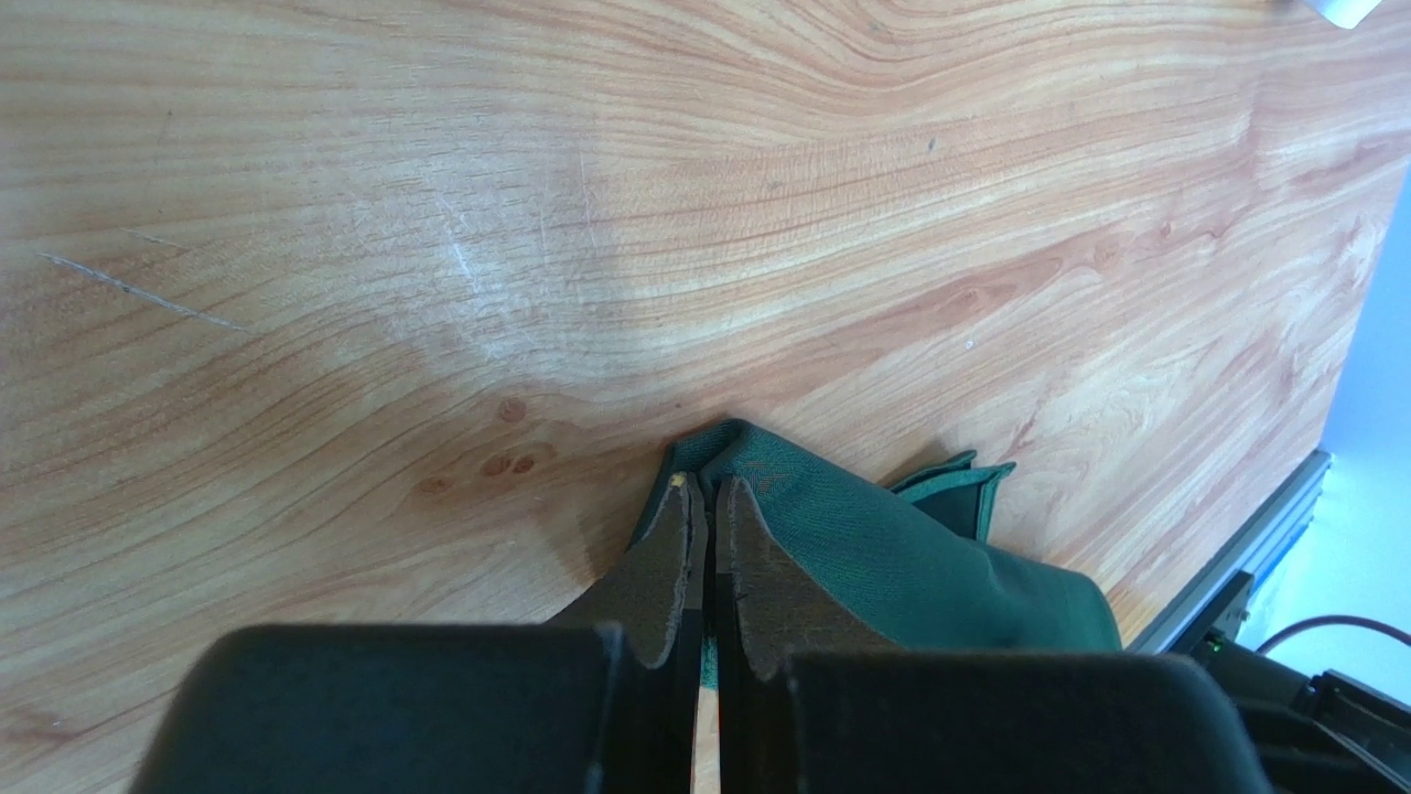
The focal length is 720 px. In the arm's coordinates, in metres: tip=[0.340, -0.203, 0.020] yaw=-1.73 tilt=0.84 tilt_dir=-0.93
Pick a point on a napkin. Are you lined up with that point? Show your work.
Napkin: pixel (928, 554)
Where the gripper would land if lowered vertically: (676, 475)
Error right in the image ≈ 0.070 m
Error up in the image ≈ -0.035 m
Image right, in the arm's axes = (cos(yaw), sin(yaw)) = (cos(-1.73), sin(-1.73)) = (-0.159, -0.987)
Image up, in the arm's axes = (-sin(yaw), cos(yaw)) = (0.987, -0.159)
Move = error right * image right + error up * image up = 0.070 * (-0.159, -0.987) + (-0.035) * (0.987, -0.159) = (-0.046, -0.064) m
Target = tip + move = (0.340, -0.203) + (-0.046, -0.064) = (0.294, -0.267) m
Distance to move = sqrt((-0.046)^2 + (-0.064)^2) = 0.079 m
Lined up (within 0.02 m)? 0.079 >= 0.02, so no
